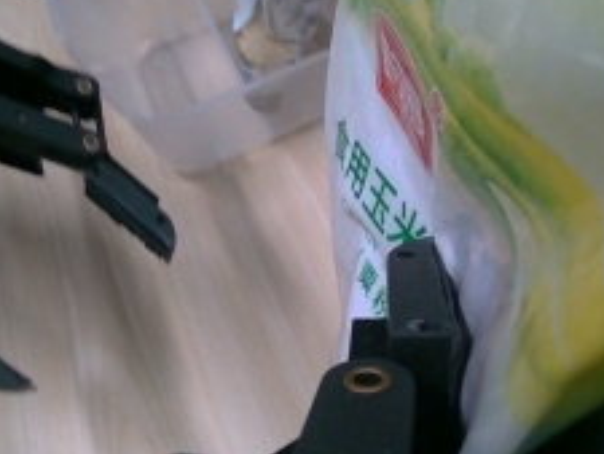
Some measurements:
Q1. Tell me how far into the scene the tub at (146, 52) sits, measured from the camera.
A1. That's 40.1 centimetres.

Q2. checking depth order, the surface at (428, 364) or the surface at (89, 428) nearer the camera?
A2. The surface at (428, 364) is closer.

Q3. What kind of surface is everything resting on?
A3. A light wood-grain tabletop

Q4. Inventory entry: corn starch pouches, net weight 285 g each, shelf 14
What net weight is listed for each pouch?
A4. 285 g

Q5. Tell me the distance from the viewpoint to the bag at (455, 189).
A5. That's 9.2 centimetres.

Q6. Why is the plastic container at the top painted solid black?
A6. It isn't black; the container is clear, translucent plastic.

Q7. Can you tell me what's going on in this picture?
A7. Black robotic grippers are over a pale wooden table, one of them up against a white, green and yellow bag with Chinese writing, with a translucent plastic container behind.

